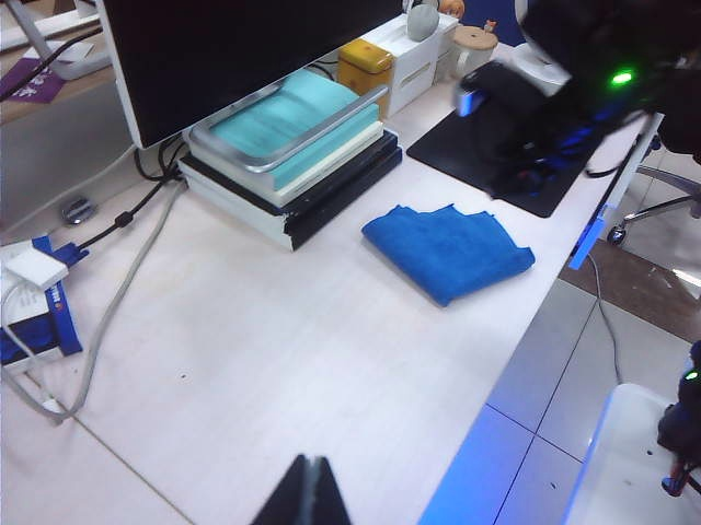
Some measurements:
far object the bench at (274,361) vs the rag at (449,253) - The rag.
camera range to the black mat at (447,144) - 91.5 cm.
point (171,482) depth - 48.3 cm.
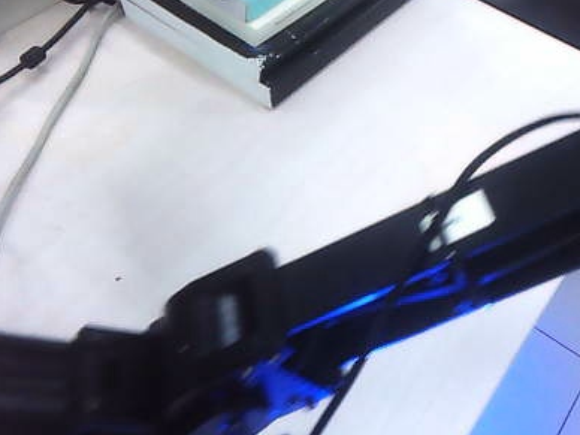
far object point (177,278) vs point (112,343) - Point (177,278).
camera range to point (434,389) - 51.7 cm.
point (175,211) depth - 60.9 cm.
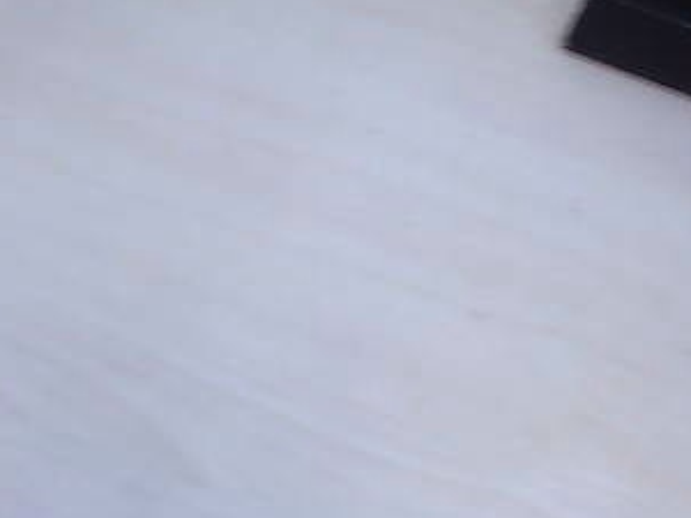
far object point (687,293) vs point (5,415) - Point (687,293).
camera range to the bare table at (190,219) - 31.5 cm.
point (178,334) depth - 29.0 cm.
